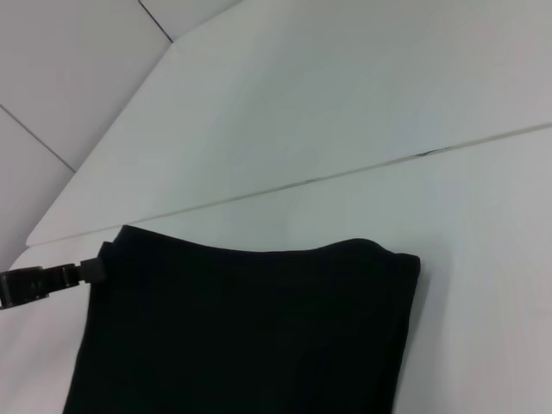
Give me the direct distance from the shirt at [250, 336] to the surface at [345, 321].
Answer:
3.2 inches.
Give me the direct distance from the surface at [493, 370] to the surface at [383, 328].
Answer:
2.8 inches.
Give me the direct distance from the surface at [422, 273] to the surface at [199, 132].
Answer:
18.5 inches.
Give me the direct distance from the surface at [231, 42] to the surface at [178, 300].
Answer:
23.5 inches.
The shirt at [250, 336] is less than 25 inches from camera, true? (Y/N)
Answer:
Y.
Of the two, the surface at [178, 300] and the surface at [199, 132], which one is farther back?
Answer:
The surface at [199, 132].
